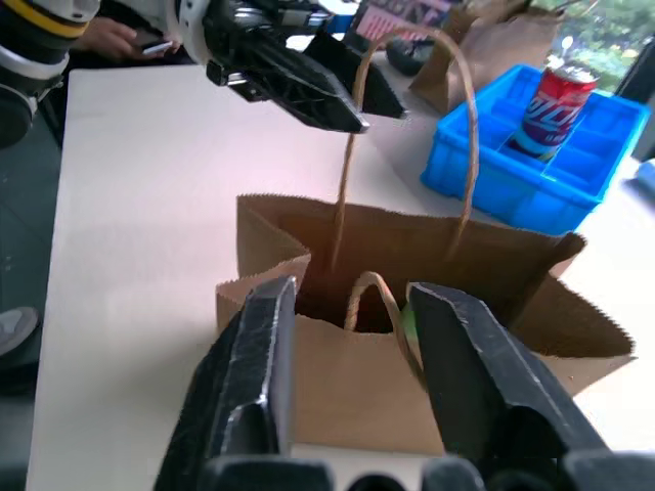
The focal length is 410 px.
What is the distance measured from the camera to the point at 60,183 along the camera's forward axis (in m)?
0.440

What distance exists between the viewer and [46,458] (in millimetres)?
251

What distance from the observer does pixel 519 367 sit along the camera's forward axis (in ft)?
0.212

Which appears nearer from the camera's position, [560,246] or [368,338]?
[368,338]

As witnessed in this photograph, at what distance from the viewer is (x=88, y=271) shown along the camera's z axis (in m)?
0.357

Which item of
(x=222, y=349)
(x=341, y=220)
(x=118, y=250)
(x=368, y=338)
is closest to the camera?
(x=222, y=349)

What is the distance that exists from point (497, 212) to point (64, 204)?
1.590 ft

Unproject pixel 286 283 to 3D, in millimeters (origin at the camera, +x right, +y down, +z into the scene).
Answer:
(-8, 8, 89)

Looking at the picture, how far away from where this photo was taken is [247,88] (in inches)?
9.10

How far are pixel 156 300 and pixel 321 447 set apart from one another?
0.601 ft

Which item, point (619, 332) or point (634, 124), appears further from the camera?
point (634, 124)

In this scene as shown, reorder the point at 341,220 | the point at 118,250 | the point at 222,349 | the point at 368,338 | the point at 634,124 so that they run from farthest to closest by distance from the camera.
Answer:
the point at 634,124 → the point at 118,250 → the point at 341,220 → the point at 368,338 → the point at 222,349

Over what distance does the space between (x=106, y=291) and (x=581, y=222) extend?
0.485m

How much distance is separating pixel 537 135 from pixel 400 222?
0.385 metres

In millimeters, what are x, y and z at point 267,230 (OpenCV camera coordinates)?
(-27, -7, 201)

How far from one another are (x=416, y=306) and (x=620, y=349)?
161 millimetres

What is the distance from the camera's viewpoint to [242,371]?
6.1 cm

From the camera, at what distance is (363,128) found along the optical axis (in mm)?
194

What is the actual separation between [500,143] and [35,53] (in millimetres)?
540

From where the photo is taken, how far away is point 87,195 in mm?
428

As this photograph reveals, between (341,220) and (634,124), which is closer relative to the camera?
(341,220)

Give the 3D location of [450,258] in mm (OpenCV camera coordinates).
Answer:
(83, 8, 261)

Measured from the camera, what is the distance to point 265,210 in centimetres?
22.2
